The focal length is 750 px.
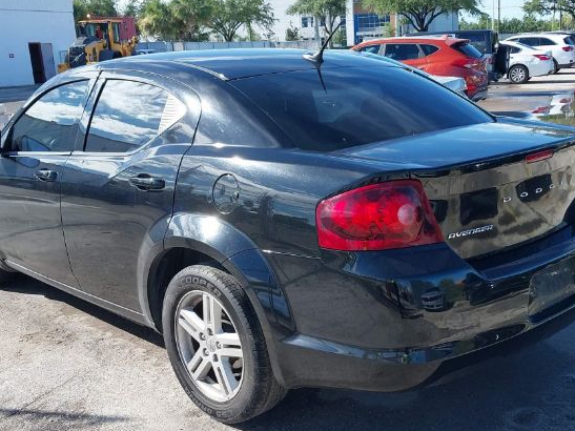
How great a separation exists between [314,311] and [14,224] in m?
2.74

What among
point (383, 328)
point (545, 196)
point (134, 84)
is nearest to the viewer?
point (383, 328)

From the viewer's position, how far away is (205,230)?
339cm

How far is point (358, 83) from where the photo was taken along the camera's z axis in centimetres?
403

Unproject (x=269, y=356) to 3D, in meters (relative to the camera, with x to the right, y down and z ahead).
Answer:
(-0.08, 0.62, 3.24)

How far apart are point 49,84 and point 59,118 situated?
388 mm

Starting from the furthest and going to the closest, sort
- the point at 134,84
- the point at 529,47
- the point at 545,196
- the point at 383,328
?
the point at 529,47
the point at 134,84
the point at 545,196
the point at 383,328

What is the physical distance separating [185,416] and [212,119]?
147 centimetres

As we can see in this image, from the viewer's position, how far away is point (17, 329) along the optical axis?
501 cm

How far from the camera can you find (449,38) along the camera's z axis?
1987cm

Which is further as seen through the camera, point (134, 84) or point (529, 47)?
point (529, 47)

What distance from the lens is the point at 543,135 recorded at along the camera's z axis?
11.6ft

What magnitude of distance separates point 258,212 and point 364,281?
60 centimetres

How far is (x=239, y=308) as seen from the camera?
10.7 feet

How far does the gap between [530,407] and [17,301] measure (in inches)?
149

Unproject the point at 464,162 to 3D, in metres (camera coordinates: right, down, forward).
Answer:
(0.72, -0.22, 3.02)

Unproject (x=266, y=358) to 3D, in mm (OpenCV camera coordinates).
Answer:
(-92, 629, 3260)

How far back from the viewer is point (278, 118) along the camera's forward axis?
3507 millimetres

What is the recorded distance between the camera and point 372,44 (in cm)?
2080

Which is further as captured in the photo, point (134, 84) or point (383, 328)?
point (134, 84)

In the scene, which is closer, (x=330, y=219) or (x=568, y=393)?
(x=330, y=219)

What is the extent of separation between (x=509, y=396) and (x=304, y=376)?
3.85 ft

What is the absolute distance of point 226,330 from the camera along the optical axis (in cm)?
352
